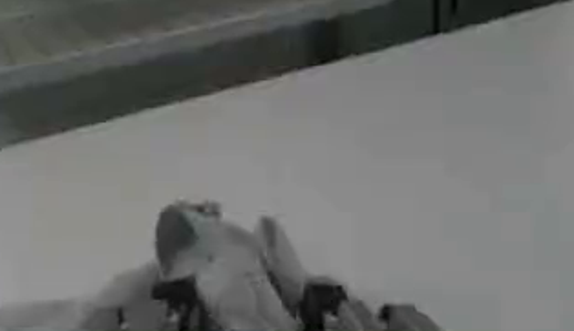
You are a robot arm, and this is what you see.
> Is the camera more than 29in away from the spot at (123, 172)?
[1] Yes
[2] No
2
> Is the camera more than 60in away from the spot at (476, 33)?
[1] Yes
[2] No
2
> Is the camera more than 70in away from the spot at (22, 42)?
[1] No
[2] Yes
1
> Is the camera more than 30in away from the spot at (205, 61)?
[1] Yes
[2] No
1
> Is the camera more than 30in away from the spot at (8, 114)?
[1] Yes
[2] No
1
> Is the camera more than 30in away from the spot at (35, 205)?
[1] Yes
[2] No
2
